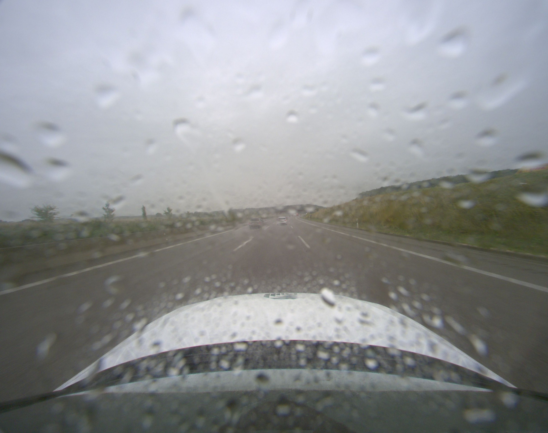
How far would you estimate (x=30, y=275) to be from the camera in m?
5.55

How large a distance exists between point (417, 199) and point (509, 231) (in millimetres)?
13016

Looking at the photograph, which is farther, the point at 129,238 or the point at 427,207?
the point at 427,207

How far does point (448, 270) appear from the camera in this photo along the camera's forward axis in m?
5.48

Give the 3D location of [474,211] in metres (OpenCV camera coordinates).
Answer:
(12.87, -0.24, 13.45)

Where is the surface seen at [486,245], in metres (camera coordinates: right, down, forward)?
(9.13, 1.32, 8.98)

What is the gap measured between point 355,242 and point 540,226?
8.16 meters

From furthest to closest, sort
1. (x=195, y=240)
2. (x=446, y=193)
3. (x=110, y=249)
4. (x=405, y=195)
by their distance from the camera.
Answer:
(x=405, y=195) → (x=446, y=193) → (x=195, y=240) → (x=110, y=249)

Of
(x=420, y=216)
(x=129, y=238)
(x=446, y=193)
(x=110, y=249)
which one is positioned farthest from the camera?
(x=446, y=193)

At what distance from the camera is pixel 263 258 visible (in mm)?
7481

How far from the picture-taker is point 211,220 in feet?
76.9

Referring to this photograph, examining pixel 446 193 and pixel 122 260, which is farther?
pixel 446 193

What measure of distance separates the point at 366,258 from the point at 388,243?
15.1 ft

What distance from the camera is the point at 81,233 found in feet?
26.2

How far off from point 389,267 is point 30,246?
1032 cm

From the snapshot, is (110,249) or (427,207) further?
(427,207)

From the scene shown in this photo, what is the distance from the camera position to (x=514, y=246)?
945cm

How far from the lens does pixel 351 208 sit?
138ft

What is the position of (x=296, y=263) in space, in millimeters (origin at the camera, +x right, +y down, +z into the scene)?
(616, 1537, 6678)

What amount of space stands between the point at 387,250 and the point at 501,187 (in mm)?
12564

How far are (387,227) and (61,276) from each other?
23.1 meters

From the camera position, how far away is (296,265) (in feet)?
21.0

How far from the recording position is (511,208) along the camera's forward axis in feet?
36.6
